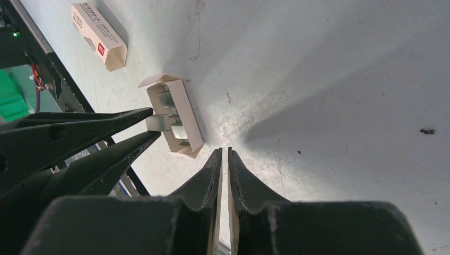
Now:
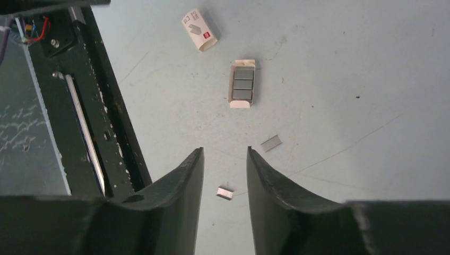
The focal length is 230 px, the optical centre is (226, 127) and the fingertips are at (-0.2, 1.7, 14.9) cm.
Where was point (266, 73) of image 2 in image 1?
[200, 87]
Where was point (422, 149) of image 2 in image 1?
out of view
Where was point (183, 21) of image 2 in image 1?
[78, 33]
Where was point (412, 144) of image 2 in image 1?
out of view
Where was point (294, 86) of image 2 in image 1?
[251, 108]
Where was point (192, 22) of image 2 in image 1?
[82, 32]
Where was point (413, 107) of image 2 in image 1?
out of view
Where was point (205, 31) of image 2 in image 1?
[97, 42]
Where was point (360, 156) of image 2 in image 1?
out of view
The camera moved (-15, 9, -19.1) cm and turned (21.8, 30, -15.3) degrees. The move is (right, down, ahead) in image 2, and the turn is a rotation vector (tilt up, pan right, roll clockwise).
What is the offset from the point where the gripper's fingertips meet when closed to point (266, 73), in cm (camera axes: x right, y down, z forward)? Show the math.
In image 1: (200, 87)
Lens distortion: small
Without the rotation = (200, 87) rotated by (-21.8, -30, 15.3) degrees = (59, 152)
Shift in x = 59 - 266 = -207 px
Pixels from centre = 59 - 226 = -167 px
Depth = (focal length · move right - pixels from centre · move ahead) / shift = (230 · (-15) - (-167) · (-19.1)) / (-207) = (-3450 - 3189.7) / (-207) = -6639.7 / (-207) = 32.1 cm
Right of the camera = (x - centre x) · depth / focal length = (266 - 226) · 32.1 / 230 = 5.6 cm
Down from the camera = (y - centre y) · depth / focal length = (73 - 127) · 32.1 / 230 = -7.5 cm
From the fingertips = (right, down, depth) - fingertips = (5.6, -7.5, 32.1) - (-0.2, 1.7, 14.9) = (5.8, -9.2, 17.2) cm
Would closing now pinch that exact spot? no
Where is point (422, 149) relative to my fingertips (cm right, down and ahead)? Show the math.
In image 1: out of view, so can't triangulate
Depth ≈ 27.1 cm
Right of the camera ≈ 23.4 cm
Down from the camera ≈ 2.6 cm
From the fingertips = (right, down, depth) - fingertips = (23.4, 2.6, 27.1) - (-0.2, 1.7, 14.9) = (23.6, 0.9, 12.2) cm
Would closing now pinch that exact spot? no
